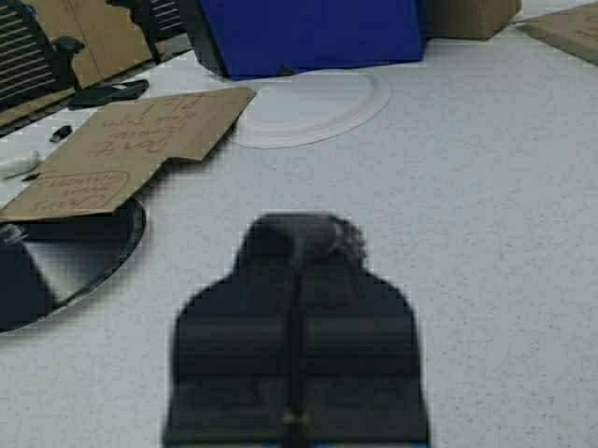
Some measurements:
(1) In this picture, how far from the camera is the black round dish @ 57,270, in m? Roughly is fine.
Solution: 0.54m
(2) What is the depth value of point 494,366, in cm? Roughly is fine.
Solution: 35cm
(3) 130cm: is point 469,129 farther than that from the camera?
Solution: No
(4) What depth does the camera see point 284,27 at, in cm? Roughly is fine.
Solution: 79cm
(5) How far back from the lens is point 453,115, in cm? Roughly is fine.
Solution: 63cm
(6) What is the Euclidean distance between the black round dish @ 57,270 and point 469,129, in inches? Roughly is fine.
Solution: 16in
